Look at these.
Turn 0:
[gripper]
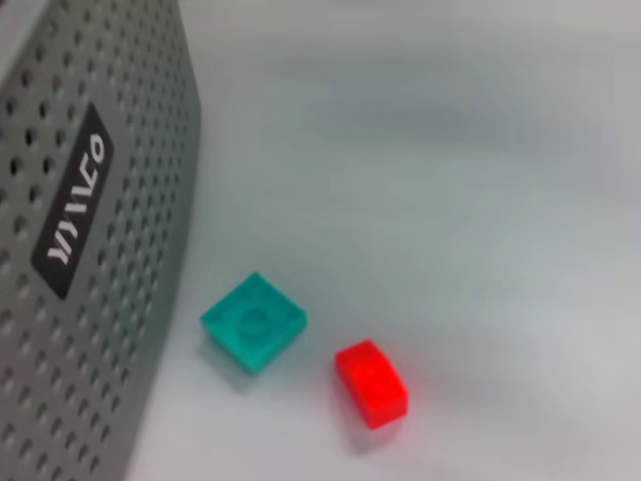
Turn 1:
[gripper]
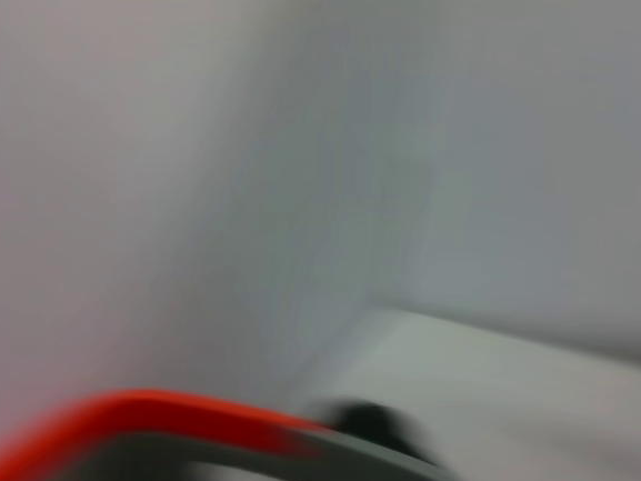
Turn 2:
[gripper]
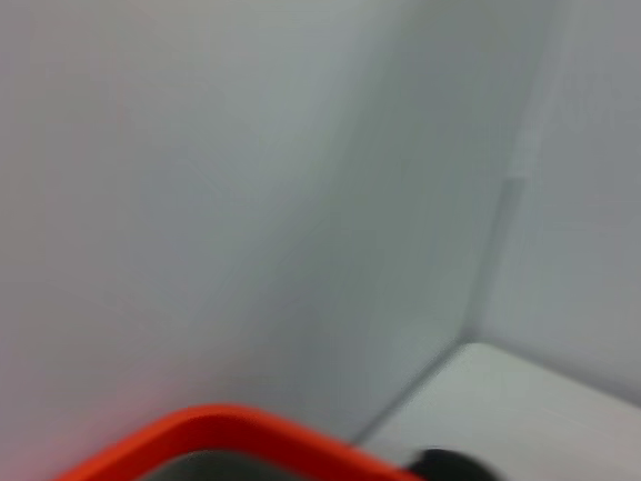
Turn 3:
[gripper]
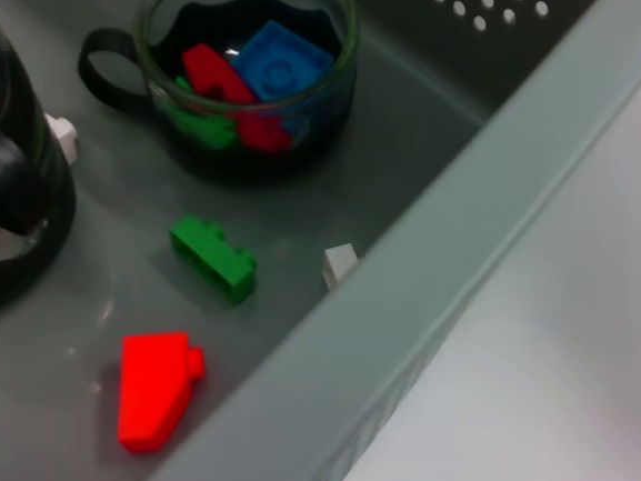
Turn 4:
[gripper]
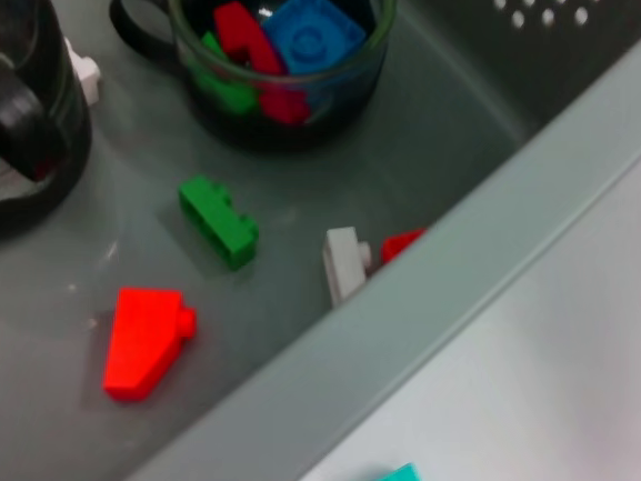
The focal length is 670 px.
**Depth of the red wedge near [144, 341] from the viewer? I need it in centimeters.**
19.4

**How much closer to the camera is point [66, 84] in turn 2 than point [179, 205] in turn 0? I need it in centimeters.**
4.5

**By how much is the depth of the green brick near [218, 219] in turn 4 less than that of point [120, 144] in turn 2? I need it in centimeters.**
5.7

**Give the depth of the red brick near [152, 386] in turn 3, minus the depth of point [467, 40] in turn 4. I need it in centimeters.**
-6.8

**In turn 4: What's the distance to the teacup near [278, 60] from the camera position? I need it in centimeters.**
22.6

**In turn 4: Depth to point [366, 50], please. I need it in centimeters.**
20.4

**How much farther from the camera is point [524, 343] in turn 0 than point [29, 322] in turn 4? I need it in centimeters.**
6.0

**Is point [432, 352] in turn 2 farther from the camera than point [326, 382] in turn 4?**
Yes

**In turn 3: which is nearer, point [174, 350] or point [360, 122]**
point [174, 350]

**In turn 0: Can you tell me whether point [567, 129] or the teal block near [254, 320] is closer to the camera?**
teal block near [254, 320]

